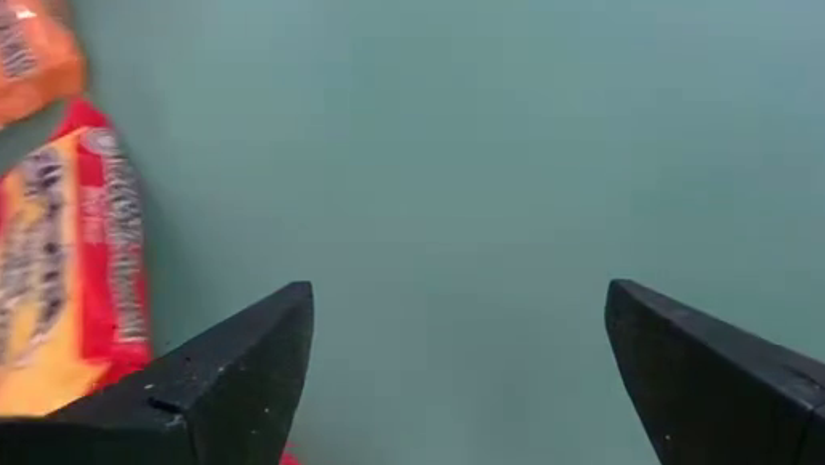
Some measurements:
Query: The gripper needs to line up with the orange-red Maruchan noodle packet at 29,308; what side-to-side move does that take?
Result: left: 124 millimeters
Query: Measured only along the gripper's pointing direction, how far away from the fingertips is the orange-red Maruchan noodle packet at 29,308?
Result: 34 millimeters
